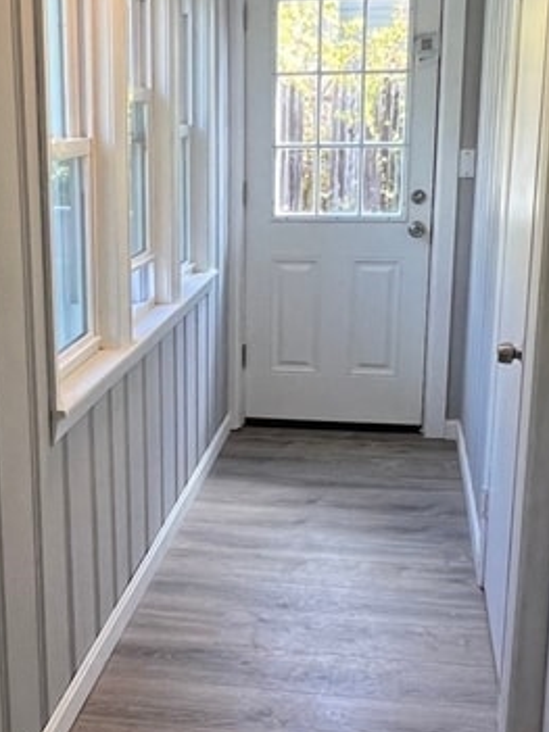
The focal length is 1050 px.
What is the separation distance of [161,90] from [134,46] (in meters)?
0.16

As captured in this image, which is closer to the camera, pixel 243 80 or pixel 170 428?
pixel 170 428

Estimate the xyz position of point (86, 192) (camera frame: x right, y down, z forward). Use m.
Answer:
(-0.49, -0.45, 2.73)

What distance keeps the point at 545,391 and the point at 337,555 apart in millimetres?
1387

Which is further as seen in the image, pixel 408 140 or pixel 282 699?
pixel 408 140

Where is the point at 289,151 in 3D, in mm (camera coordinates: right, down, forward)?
(57, -940, 4638)

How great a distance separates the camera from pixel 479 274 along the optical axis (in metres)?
4.09

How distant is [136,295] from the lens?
3361 millimetres

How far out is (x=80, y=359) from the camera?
266cm

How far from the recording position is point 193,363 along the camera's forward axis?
394 centimetres

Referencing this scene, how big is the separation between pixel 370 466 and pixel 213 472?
0.66 m

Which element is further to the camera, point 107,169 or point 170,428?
point 170,428

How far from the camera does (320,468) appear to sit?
438cm

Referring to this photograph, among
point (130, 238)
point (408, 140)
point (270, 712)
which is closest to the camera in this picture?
point (270, 712)

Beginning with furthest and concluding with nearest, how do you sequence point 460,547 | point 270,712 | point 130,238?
point 460,547 > point 130,238 > point 270,712

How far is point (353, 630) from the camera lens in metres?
3.00

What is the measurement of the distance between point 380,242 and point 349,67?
0.76 m

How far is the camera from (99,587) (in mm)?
2722

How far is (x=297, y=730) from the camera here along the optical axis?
2.49m

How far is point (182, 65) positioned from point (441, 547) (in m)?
1.92

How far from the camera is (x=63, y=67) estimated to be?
2616 mm

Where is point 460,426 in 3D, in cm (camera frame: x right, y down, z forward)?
(80, 27, 464)

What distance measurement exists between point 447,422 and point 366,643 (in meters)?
2.01
